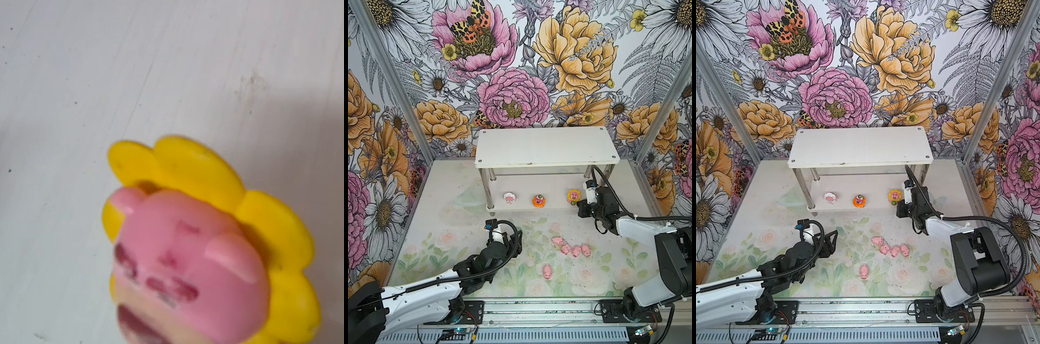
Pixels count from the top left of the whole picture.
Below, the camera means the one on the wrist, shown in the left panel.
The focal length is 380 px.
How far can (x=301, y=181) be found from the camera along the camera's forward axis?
120 mm

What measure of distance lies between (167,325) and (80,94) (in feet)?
0.43

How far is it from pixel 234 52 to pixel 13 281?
0.12 m

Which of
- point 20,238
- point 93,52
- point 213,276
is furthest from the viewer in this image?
point 93,52

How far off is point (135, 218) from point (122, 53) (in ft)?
0.40

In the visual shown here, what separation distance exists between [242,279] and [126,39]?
145 millimetres

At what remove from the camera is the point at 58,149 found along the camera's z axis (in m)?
0.18

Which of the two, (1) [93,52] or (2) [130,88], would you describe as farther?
(1) [93,52]

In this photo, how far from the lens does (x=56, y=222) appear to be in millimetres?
162

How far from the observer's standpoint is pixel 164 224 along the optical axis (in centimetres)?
7.3

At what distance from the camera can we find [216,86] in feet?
0.50

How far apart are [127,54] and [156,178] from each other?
11.4 cm

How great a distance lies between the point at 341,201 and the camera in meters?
0.11

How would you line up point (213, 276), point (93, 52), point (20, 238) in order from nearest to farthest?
point (213, 276) → point (20, 238) → point (93, 52)

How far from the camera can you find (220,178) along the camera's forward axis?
0.231 ft

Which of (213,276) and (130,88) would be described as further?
(130,88)

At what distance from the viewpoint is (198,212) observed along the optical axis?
7.3 cm

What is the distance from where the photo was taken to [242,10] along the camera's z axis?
16.3cm

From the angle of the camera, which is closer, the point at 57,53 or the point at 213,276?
the point at 213,276

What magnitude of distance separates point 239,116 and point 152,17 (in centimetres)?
7.3

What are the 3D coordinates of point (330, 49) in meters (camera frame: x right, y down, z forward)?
(0.060, -0.043, 0.135)

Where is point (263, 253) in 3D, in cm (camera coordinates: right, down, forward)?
(1.8, 1.5, 7.1)

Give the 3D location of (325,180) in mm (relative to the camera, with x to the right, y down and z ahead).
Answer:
(50, 3, 116)
